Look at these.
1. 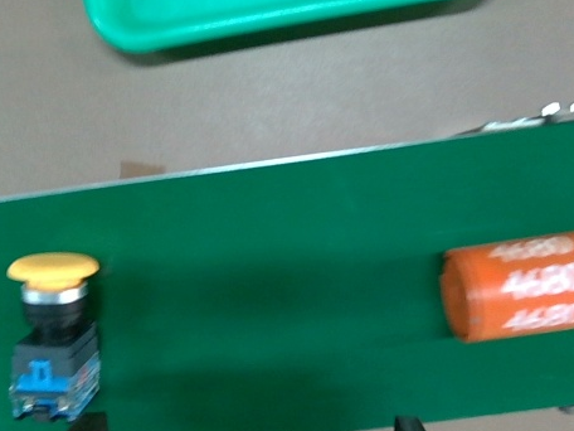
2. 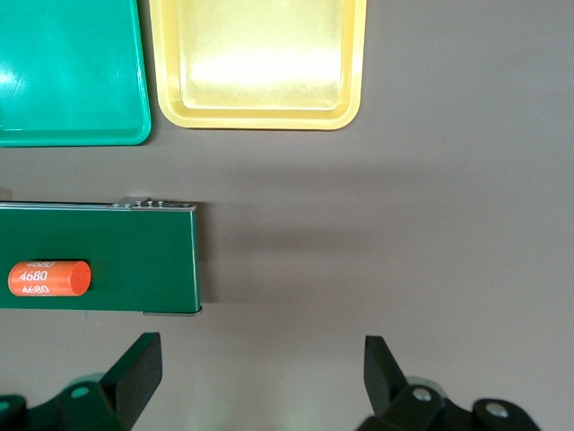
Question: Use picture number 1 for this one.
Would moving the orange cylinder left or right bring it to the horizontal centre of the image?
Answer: left

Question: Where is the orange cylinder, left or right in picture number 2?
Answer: left

